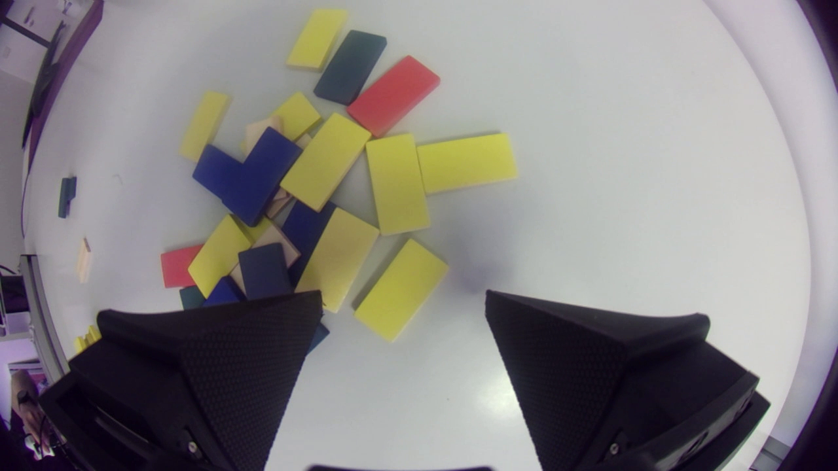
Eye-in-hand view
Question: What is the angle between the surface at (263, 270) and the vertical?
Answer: approx. 88°

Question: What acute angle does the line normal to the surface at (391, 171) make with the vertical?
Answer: approx. 0°

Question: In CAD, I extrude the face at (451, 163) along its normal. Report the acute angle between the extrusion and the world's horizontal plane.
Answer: approx. 89°

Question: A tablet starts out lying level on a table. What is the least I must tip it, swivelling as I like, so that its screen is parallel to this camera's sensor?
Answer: approx. 1°

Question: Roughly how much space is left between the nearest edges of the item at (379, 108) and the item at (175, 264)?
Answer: approx. 10.4 cm

